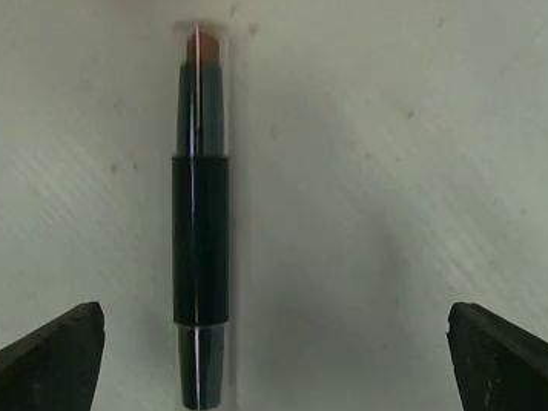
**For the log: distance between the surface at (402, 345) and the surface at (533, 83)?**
91 mm.

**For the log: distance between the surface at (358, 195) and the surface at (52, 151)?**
97 mm.

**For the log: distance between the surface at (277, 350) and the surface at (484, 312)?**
80 mm.

